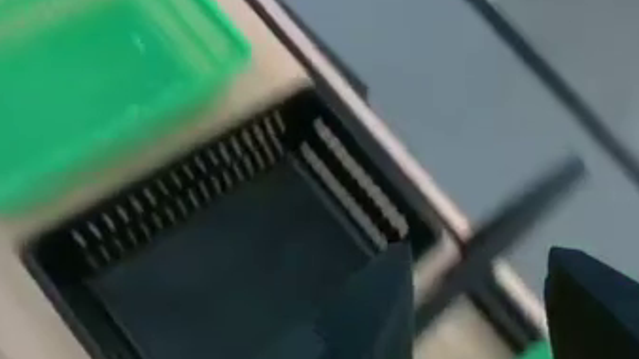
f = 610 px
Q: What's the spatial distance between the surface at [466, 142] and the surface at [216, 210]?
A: 106.6 cm.
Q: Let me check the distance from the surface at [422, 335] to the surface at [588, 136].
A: 120.7 cm.
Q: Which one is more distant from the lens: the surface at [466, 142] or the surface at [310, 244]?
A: The surface at [466, 142].
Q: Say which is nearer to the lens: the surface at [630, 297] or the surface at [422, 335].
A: The surface at [630, 297].
